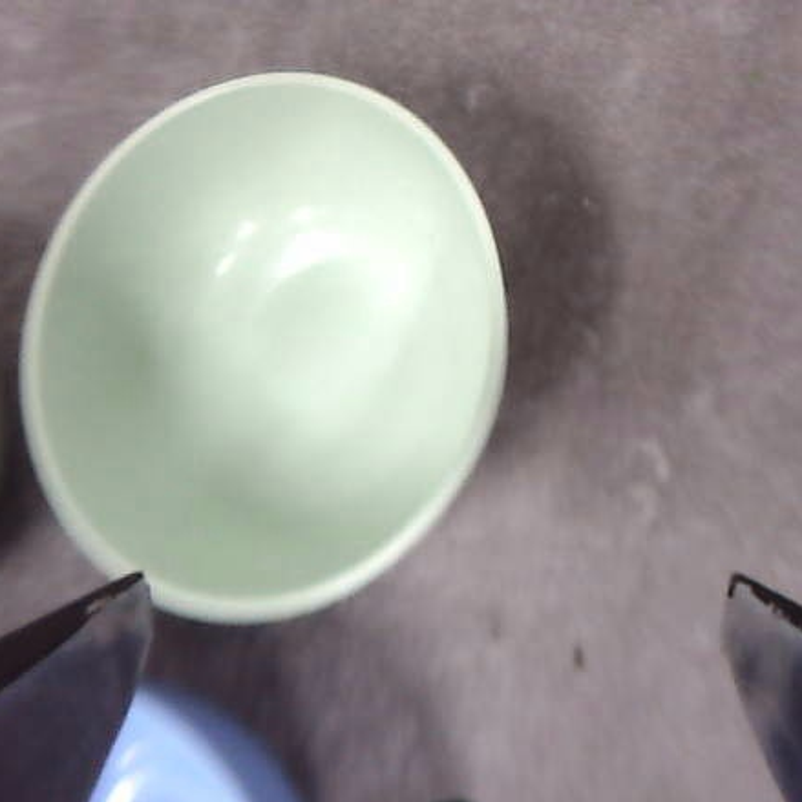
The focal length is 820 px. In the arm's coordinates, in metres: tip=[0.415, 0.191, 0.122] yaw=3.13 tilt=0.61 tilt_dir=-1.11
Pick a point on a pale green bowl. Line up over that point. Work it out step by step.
Pale green bowl: at (263, 346)
Where the gripper would land: (551, 587)
Offset right in the picture ≈ -0.090 m
Offset up in the picture ≈ 0.076 m
Picture right, in the arm's axes = (cos(yaw), sin(yaw)) = (cos(3.13), sin(3.13)) = (-1.000, 0.012)
Picture up, in the arm's axes = (-sin(yaw), cos(yaw)) = (-0.012, -1.000)
Move = offset right × picture right + offset up × picture up = -0.090 × (-1.000, 0.012) + 0.076 × (-0.012, -1.000) = (0.089, -0.077) m
Goal = tip + move = (0.415, 0.191) + (0.089, -0.077) = (0.504, 0.114) m
Distance to move = √(0.089² + (-0.077)²) = 0.118 m
Lined up before the move (within 0.02 m)? 0.118 ≥ 0.02, so no
